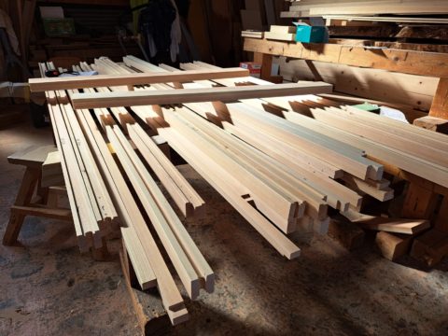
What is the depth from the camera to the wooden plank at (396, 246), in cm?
161.0
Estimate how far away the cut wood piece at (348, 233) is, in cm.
218.2
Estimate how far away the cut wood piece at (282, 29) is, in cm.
416.7
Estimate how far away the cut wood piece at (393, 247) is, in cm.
161.0
